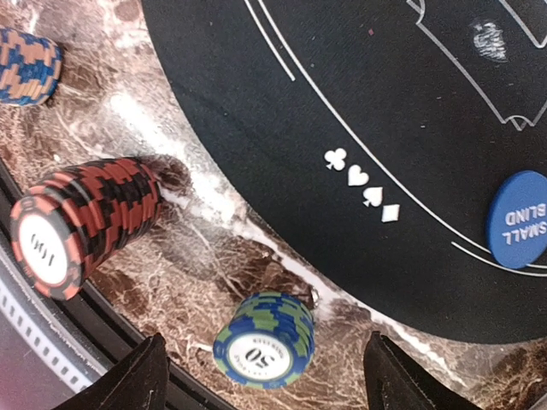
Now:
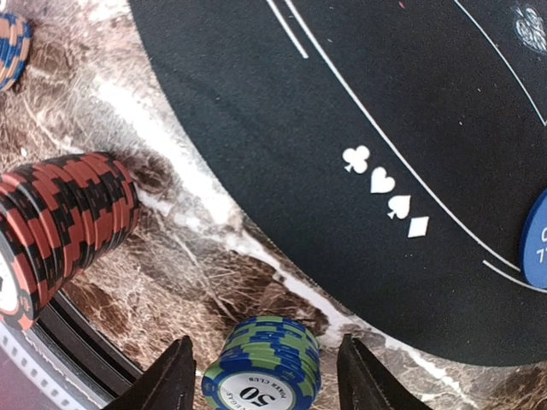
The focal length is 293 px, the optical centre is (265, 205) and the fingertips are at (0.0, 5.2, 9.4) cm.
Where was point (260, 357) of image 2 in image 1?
[262, 321]
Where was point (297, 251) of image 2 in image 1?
[290, 234]
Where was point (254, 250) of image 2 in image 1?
[256, 235]
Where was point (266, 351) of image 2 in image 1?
[266, 316]
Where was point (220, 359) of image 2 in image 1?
[229, 324]
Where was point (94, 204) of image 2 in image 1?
[129, 197]
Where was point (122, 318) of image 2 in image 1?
[143, 300]
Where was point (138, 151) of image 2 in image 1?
[161, 156]
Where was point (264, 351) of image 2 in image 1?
[265, 316]
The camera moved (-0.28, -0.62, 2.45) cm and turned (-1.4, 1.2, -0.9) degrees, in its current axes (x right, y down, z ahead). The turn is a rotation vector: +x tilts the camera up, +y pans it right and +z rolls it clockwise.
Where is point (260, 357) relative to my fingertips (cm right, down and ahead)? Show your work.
Match in image 1: (262, 321)
Lens distortion: too large to triangulate
Estimated depth ~ 8.4 cm
Right of the camera ~ -0.2 cm
Down from the camera ~ 4.8 cm
From the fingertips = (right, down, depth) - fingertips = (-0.2, 4.8, 8.4) - (0.0, 5.2, 9.4) = (-0.2, -0.4, -1.0) cm
Is that point where the fingertips would close? yes
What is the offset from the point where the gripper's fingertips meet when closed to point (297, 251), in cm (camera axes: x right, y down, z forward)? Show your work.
Match in image 1: (290, 234)
Lens distortion: small
Corrected for the turn = (290, 234) rotated by (1.4, -1.2, 0.9) degrees = (283, 227)
Shift in y = 227 - 251 = -24 px
Pixels from centre = 227 - 205 = 22 px
Depth = (focal length * move down - pixels from centre * move ahead) / shift = (293 * (-0.62) - 22 * 2.45) / (-24) = (-181.66 - 53.9) / (-24) = -235.56 / (-24) = 9.8 cm
Right of the camera = (x - centre x) * depth / focal length = (297 - 265) * 9.8 / 293 = 1.1 cm
Down from the camera = (y - centre y) * depth / focal length = (251 - 205) * 9.8 / 293 = 1.5 cm
From the fingertips = (right, down, depth) - fingertips = (1.1, 1.5, 9.8) - (0.0, 5.2, 9.4) = (1.1, -3.7, 0.4) cm
Is that point where the fingertips would close? no
